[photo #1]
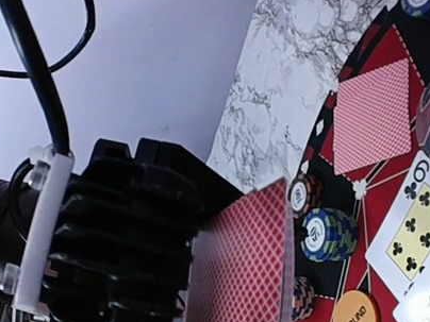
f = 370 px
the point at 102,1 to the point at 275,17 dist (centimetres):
30.3
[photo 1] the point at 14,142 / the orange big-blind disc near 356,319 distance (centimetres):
68.9
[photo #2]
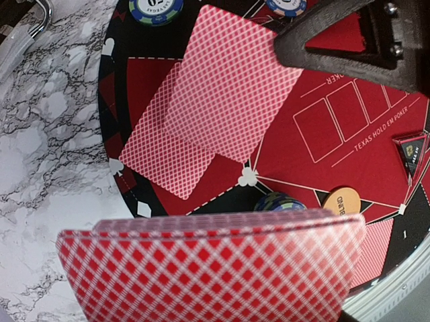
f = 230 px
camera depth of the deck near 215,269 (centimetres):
3.7
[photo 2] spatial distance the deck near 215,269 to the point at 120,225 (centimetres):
2.0
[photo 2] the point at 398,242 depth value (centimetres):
22.1
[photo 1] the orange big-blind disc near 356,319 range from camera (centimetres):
23.4
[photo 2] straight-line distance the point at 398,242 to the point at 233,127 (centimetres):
27.2
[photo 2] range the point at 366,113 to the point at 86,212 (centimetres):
27.1
